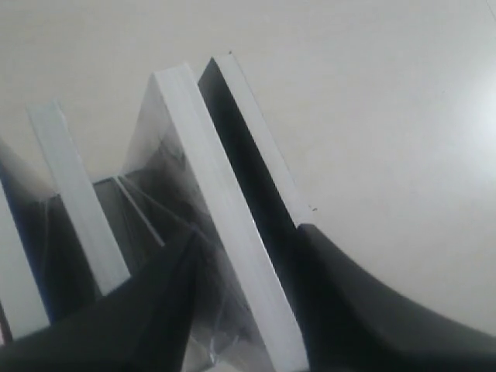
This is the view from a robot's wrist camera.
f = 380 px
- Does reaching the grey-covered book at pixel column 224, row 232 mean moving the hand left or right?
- left
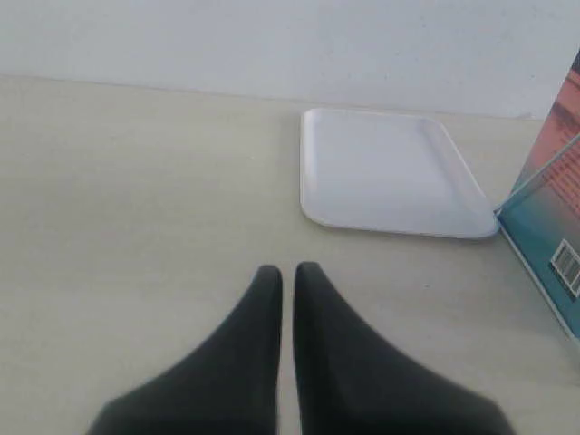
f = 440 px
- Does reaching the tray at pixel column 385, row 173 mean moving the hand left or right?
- right
